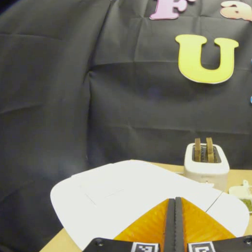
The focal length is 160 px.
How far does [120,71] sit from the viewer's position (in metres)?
0.869

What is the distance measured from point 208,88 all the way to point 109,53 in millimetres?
652

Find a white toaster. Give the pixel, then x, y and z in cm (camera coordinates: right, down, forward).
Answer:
[206,165], at (22.1, 12.8, 37.2)

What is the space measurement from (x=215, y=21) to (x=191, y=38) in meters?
0.217

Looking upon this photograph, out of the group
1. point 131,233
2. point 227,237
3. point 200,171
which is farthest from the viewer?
point 200,171

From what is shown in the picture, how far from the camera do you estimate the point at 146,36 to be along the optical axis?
78.7 cm

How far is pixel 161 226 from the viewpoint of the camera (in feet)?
0.291

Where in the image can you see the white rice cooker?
(116, 195)

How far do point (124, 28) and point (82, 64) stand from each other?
0.379 m

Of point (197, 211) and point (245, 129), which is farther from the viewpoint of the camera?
point (245, 129)

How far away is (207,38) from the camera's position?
63.4 centimetres

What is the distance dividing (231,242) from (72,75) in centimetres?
97.5

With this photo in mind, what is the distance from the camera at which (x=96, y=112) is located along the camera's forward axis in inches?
37.04

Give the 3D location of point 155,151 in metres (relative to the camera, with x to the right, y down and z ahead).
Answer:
(0.160, 0.165, 0.832)

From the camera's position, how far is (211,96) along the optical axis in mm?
664

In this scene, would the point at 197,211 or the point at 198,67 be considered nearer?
the point at 197,211

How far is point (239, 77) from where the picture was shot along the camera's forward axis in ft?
1.913

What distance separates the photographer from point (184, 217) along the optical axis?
0.098 metres

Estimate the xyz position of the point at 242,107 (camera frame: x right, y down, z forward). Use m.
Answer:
(0.564, -0.114, 0.597)
